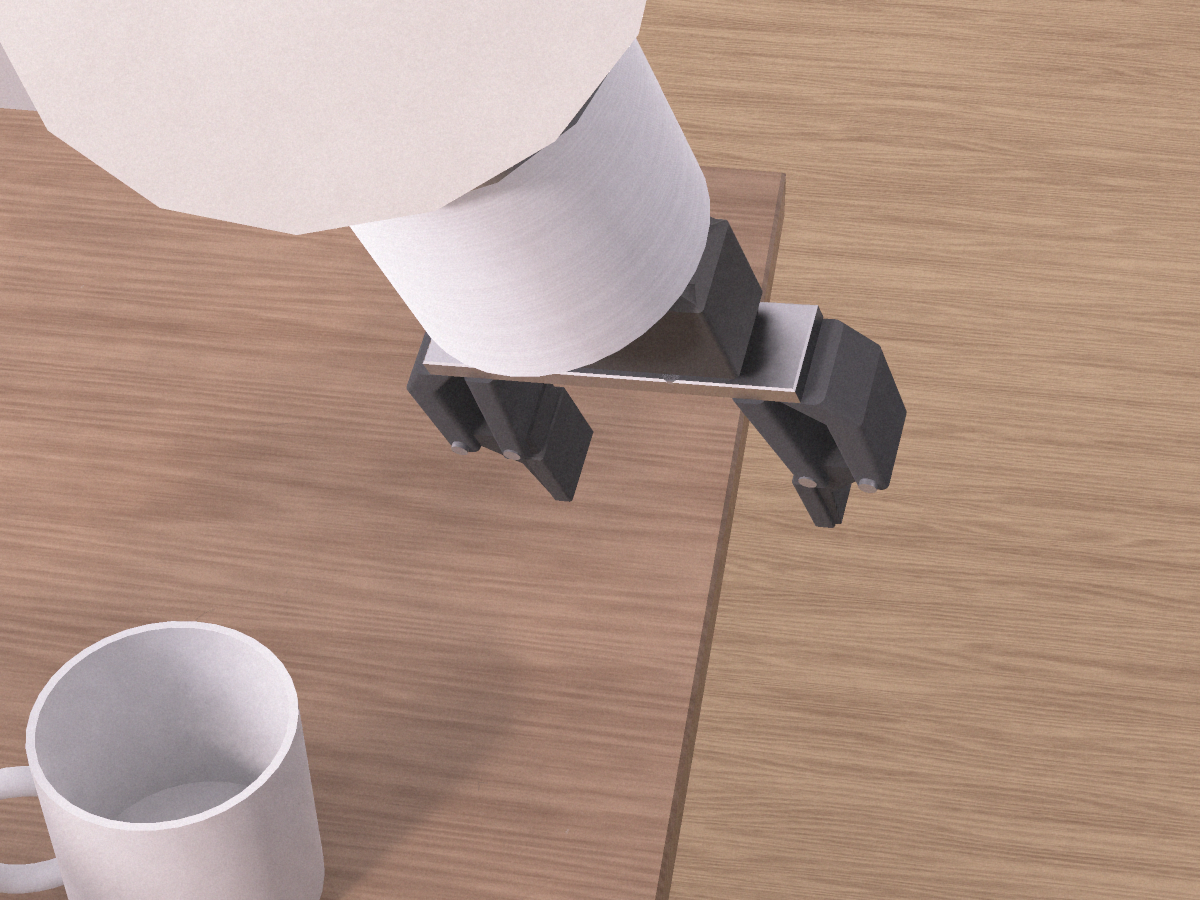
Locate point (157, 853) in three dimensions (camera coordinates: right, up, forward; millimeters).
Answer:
(-141, -128, 750)

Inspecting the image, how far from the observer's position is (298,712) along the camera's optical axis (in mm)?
776

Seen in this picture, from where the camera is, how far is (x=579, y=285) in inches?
18.78

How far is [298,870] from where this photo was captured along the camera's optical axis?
79.9cm

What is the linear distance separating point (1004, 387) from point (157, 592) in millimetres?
1493

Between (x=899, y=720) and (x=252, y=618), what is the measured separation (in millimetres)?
1163

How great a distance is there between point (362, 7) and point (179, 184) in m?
0.04

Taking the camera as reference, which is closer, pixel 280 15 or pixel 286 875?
pixel 280 15

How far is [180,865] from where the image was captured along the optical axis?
2.480ft

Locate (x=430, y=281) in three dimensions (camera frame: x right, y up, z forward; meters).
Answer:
(-0.034, 0.034, 0.476)

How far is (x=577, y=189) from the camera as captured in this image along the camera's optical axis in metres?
0.46

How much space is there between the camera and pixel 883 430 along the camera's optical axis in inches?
21.68

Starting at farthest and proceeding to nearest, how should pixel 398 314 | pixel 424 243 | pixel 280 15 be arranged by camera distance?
pixel 398 314 → pixel 424 243 → pixel 280 15

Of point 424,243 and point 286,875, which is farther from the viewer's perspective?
point 286,875

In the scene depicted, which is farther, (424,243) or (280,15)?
(424,243)

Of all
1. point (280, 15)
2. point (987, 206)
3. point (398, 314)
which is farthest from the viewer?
point (987, 206)

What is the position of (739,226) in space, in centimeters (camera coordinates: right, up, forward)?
(6.5, 10.4, 109.9)

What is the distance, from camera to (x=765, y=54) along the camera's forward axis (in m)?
2.73

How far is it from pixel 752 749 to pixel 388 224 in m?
1.57

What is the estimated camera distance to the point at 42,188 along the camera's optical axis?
112.9cm

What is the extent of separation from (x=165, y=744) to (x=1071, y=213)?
1824 mm

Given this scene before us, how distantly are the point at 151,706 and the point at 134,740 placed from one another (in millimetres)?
16

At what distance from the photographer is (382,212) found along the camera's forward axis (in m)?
0.40
